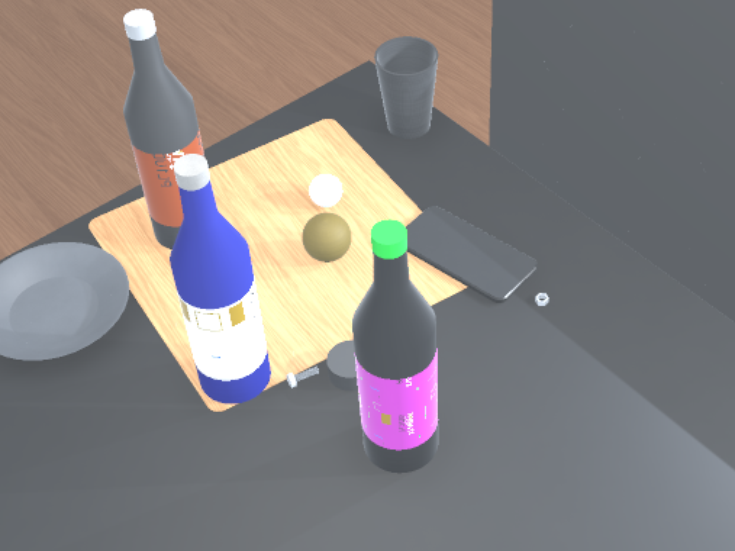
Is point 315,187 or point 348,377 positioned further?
point 315,187

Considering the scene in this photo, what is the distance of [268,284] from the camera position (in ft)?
4.609

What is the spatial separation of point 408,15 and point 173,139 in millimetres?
1546

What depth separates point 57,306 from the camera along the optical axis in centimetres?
139.6

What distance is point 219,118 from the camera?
2.569 m

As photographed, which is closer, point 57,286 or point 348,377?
point 348,377

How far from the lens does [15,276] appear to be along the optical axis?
142.0 cm

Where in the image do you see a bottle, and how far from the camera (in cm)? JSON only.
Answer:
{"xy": [158, 125], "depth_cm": 131.1}

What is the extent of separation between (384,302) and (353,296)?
319 millimetres

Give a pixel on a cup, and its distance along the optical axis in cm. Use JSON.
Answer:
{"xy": [408, 90], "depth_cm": 149.5}

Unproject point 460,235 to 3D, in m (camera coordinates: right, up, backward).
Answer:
(0.107, 0.046, -1.430)

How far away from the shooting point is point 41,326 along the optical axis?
1.376m

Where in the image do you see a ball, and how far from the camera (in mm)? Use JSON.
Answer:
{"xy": [325, 190], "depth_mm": 1457}

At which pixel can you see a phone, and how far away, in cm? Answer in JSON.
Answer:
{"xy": [468, 254], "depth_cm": 140.9}

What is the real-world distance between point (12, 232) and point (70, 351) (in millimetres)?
1116

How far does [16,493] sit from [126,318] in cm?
24.0

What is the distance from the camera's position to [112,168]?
2.479m

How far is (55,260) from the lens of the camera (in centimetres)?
143.3

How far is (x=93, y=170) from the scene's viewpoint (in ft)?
8.135

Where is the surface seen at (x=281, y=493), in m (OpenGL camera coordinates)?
(-0.084, -0.214, -1.216)
